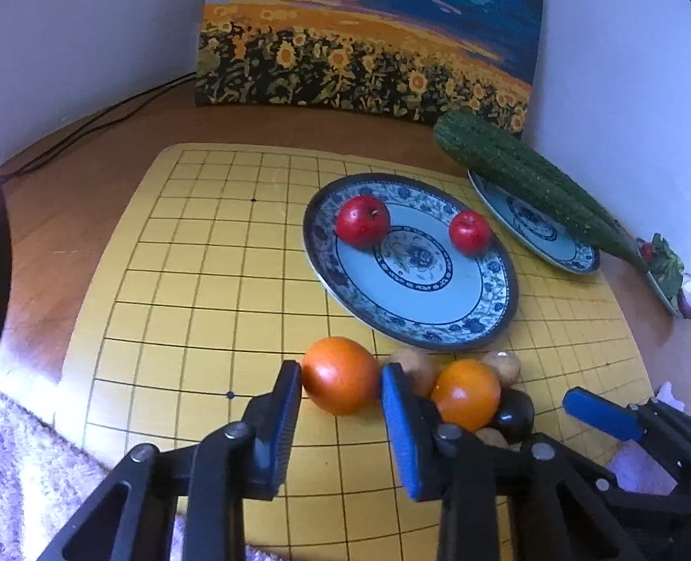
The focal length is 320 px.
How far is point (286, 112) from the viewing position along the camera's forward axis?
321 millimetres

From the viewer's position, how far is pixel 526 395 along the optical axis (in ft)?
0.46

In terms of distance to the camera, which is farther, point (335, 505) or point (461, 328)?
point (461, 328)

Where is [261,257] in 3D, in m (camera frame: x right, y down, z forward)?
(-0.049, -0.013, 0.180)

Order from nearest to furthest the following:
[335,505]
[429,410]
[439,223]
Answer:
1. [429,410]
2. [335,505]
3. [439,223]

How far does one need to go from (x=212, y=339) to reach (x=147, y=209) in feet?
0.37

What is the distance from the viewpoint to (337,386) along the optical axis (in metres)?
0.11

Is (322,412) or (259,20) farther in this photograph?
(259,20)

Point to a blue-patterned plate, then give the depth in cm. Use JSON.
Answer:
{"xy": [487, 322], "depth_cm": 17.7}

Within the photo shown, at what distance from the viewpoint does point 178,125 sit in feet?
0.87

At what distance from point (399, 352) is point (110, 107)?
0.44 meters

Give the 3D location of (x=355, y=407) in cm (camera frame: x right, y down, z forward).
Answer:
(0.4, 5.0, 11.8)

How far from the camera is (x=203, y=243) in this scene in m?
0.18

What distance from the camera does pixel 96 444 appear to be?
0.306 ft

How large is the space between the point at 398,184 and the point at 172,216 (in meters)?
0.17

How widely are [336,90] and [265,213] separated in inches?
9.23

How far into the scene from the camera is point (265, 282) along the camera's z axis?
0.17 metres

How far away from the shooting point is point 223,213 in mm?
195
